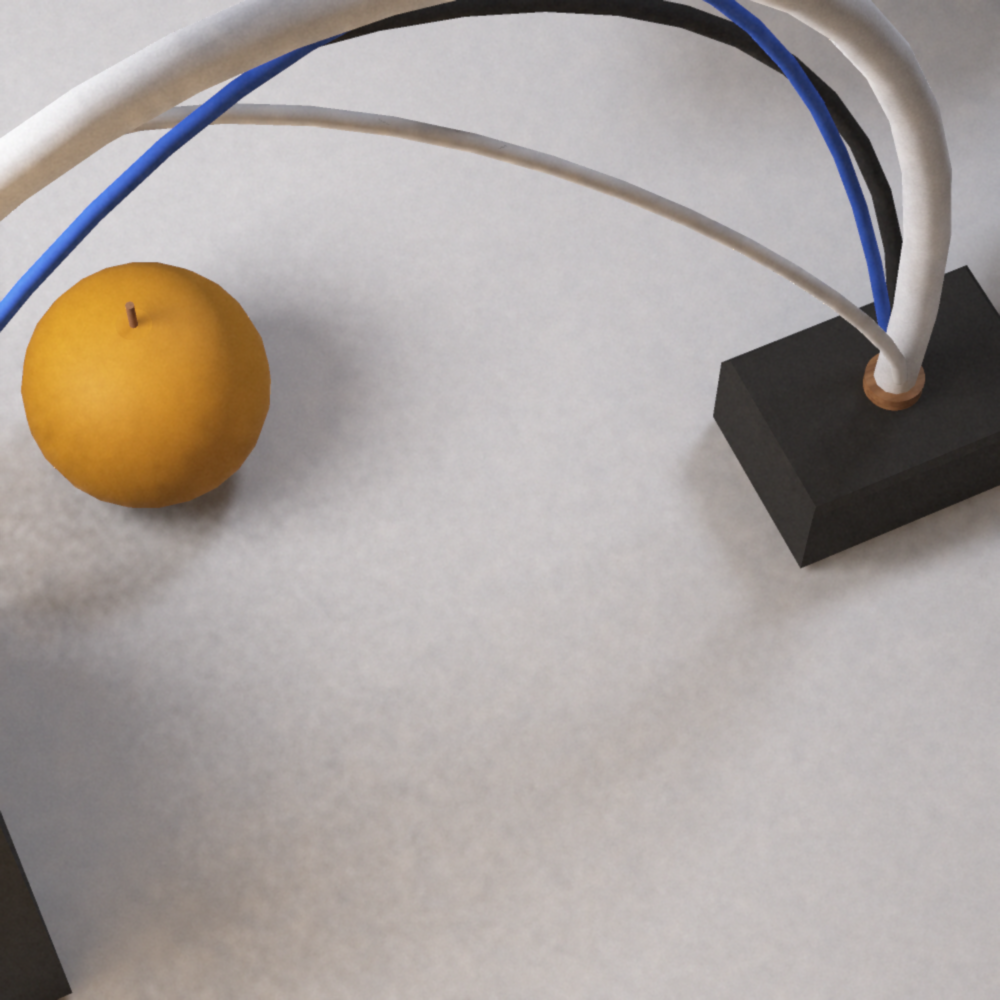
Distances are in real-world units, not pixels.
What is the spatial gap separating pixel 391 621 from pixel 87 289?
0.13 m

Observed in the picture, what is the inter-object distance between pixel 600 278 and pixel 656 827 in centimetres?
18.8

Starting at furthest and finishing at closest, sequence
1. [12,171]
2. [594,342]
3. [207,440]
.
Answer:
[594,342]
[207,440]
[12,171]

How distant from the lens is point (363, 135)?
86.9cm

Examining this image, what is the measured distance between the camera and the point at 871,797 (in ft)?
2.49

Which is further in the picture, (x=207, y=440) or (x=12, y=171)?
(x=207, y=440)

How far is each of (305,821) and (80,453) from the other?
4.88 inches

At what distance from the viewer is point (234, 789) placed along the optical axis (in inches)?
29.86

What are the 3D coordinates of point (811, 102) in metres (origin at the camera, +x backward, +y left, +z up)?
(-0.662, -0.078, 0.100)

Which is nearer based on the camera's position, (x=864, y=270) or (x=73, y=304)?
(x=73, y=304)

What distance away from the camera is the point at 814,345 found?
0.79 metres

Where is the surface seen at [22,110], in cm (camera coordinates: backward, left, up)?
(-87.3, 15.8, 12.9)

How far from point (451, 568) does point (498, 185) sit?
141mm

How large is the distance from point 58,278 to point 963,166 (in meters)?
0.30

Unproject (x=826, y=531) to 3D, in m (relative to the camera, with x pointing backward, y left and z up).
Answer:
(-0.776, -0.096, -0.009)

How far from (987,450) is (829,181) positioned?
0.419 feet

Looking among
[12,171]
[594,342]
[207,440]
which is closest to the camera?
[12,171]

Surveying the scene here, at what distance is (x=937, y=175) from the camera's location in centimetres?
67.5

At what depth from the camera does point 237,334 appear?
2.512 ft

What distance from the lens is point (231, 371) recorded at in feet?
2.49

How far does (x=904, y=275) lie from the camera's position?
28.59 inches

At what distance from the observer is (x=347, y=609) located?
2.579 ft
